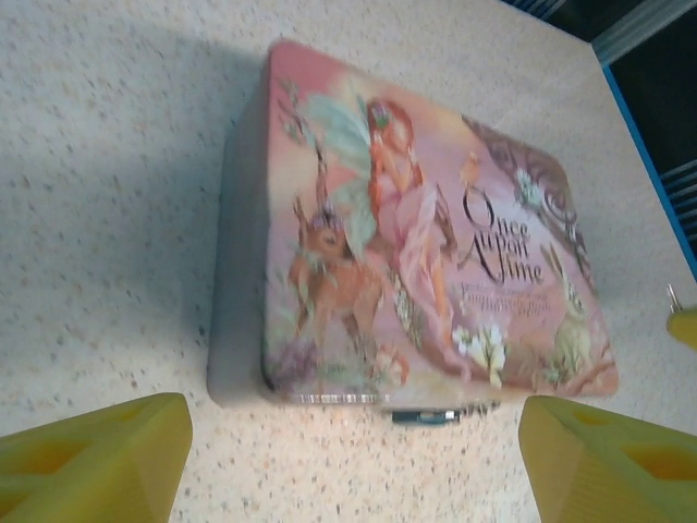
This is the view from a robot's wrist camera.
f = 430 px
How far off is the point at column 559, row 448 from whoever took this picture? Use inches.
Roughly 3.0 inches.
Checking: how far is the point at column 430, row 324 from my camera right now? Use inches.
The camera is 8.0 inches from the point at column 430, row 324.
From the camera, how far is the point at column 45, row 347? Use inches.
About 7.5 inches from the camera.
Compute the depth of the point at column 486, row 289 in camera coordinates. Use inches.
Depth: 9.2 inches.
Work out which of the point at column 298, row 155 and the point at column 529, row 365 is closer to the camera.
It's the point at column 298, row 155.
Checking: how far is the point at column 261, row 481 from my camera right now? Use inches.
The point at column 261, row 481 sits about 8.6 inches away.
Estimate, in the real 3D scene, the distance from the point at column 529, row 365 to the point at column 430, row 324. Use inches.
Somewhere around 2.8 inches.
